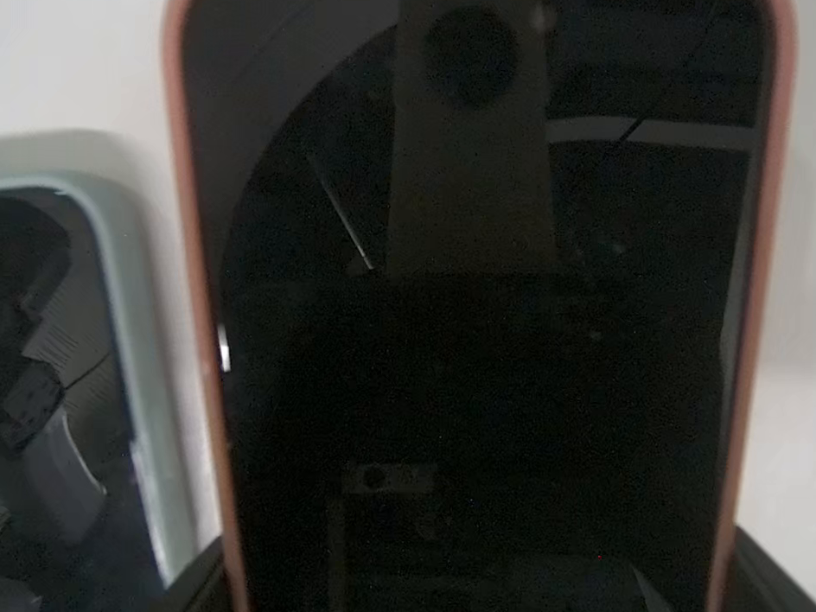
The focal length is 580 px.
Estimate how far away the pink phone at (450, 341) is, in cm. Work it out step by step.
Real size ≈ 7.6 cm
Opposite edges: (199, 343), (757, 339)
Apparent size = sqrt((757 - 199)^2 + (343 - 339)^2) = 558 px
Depth = focal length * real size / apparent size = 580 * 7.6 / 558 = 7.9 cm
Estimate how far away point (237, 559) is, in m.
0.083
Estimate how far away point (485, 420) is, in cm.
8.0
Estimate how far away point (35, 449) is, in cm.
12.8
